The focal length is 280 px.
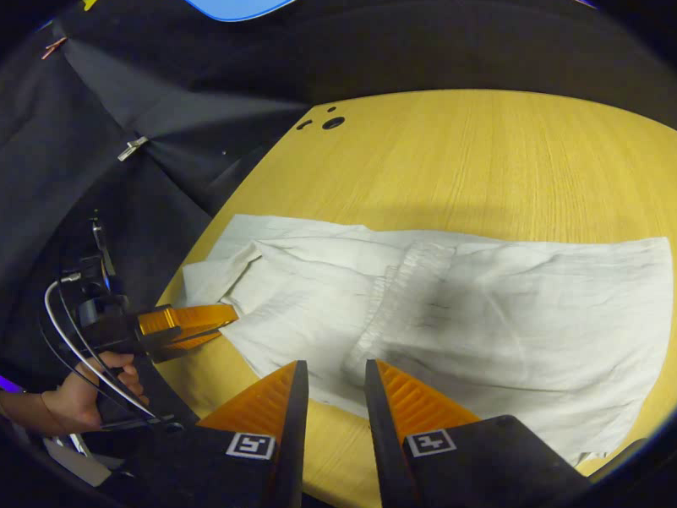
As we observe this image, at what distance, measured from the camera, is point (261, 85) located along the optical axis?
55.1 centimetres

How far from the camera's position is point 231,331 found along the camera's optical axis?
30.0 cm

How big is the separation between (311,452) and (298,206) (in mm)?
387

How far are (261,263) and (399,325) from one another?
0.728 feet

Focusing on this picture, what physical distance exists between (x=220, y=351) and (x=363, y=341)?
0.741 ft

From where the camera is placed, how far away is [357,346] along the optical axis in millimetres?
222

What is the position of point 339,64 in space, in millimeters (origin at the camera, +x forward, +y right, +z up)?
(469, 6, 483)

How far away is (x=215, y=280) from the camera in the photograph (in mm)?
367

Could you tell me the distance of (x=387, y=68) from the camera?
1.468 ft

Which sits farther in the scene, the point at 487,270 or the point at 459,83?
the point at 459,83

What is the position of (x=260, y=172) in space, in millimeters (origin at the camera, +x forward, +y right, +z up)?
(569, -175, 208)

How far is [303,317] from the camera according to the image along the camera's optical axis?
0.906ft

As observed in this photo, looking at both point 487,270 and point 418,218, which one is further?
point 418,218

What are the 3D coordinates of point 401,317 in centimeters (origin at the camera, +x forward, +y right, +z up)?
(21.7, 5.2, -6.0)

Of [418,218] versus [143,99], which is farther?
[143,99]

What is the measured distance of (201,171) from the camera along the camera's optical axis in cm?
77.0

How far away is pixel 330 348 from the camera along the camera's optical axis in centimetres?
24.7

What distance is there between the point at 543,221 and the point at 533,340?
0.16 metres

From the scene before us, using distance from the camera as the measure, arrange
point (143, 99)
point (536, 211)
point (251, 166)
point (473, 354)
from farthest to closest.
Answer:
1. point (251, 166)
2. point (143, 99)
3. point (536, 211)
4. point (473, 354)

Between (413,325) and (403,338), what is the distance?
1.4 cm

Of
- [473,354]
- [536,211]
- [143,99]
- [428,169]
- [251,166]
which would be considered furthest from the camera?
[251,166]

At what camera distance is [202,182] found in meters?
0.81

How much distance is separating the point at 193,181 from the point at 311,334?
795 mm
